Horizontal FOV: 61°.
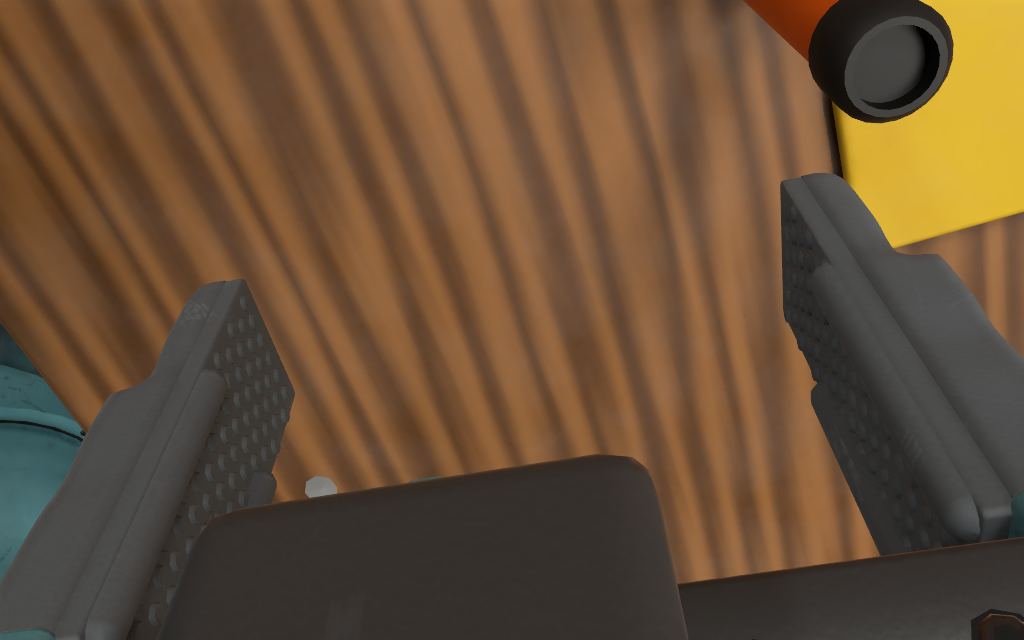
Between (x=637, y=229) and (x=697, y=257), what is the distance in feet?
0.111

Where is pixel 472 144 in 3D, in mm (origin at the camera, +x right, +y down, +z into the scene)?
(-18, -80, 392)

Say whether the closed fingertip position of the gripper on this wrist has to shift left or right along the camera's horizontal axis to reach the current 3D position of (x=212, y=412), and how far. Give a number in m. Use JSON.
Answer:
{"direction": "left", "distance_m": 0.046}

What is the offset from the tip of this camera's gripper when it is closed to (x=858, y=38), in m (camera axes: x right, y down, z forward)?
(0.087, -0.067, 0.060)

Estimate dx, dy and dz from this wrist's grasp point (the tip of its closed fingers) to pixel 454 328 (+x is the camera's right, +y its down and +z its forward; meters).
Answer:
(-0.031, 0.009, 0.286)

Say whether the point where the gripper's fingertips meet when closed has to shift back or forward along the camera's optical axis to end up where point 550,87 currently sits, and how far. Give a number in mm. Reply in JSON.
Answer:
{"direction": "forward", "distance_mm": 220}

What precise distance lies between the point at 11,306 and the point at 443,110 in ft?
0.808

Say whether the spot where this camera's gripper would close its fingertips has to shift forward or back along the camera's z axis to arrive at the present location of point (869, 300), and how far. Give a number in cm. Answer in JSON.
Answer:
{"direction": "back", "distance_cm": 4.4}

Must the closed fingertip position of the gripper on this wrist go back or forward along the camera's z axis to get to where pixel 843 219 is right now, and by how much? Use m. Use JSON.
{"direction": "back", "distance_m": 0.028}

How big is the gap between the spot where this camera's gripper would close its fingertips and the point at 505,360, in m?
0.297

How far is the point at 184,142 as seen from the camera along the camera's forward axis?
39.2cm

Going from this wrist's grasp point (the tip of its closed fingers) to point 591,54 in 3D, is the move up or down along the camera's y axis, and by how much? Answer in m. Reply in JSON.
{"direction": "up", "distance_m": 0.109}

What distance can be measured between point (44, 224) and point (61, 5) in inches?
4.22

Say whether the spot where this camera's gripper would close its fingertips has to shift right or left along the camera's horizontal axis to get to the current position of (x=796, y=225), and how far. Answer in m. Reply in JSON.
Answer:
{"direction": "right", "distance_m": 0.045}

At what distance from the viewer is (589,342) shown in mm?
448

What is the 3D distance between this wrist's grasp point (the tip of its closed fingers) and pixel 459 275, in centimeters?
27.1

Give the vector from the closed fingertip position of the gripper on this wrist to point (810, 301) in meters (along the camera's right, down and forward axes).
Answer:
(0.047, 0.002, -0.020)

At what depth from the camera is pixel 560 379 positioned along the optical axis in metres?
0.461

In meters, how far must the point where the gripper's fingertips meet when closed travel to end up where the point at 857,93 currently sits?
0.130

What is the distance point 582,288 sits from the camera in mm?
431
